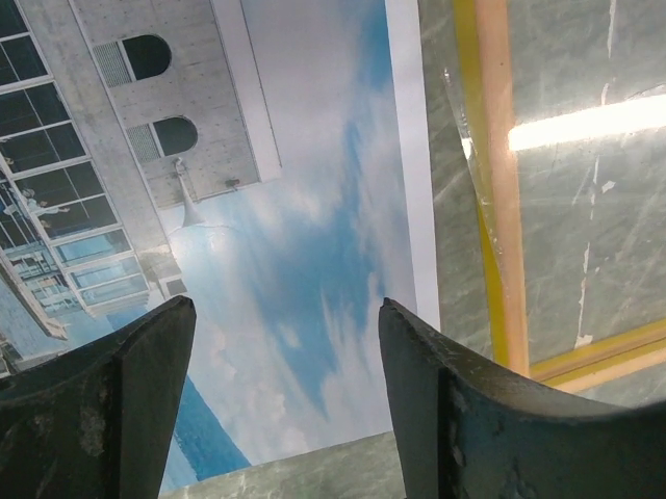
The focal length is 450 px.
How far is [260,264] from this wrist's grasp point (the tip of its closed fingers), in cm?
10.1

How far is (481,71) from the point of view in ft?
0.743

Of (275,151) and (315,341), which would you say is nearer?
(275,151)

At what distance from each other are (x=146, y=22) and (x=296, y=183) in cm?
9.7

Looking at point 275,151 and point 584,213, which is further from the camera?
point 584,213

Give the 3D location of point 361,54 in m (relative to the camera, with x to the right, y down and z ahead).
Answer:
(0.013, -0.089, 0.206)

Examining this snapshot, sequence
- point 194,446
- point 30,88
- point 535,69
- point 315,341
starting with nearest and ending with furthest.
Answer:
point 30,88, point 535,69, point 315,341, point 194,446

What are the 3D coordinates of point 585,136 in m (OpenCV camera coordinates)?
(0.139, -0.063, 0.257)

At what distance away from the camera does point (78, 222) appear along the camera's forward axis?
8.38 inches

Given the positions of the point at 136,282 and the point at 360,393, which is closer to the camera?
the point at 136,282

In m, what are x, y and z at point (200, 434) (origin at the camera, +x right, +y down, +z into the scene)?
(-0.091, 0.126, 0.299)

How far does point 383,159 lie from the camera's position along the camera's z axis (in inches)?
9.17

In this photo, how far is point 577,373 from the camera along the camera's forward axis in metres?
0.338

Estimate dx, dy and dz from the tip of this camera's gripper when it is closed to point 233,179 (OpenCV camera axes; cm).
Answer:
(-3.3, -5.3, 7.2)

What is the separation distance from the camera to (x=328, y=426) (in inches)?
12.64

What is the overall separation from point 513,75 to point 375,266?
122mm

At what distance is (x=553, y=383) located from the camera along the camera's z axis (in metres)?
0.339

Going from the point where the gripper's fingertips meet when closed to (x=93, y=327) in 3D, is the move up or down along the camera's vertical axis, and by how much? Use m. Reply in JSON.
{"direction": "down", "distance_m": 0.026}

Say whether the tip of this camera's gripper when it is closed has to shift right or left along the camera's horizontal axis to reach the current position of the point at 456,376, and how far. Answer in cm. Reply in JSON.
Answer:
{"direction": "right", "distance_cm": 3.8}

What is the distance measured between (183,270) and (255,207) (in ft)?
0.174

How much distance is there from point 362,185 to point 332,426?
0.598 ft

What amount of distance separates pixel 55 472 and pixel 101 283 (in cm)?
18.7

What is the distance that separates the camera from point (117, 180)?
208 mm

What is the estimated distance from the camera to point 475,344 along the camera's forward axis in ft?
1.043

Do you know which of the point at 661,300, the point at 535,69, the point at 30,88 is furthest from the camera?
the point at 661,300

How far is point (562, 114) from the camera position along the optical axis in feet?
0.812

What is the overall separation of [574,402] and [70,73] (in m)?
0.211
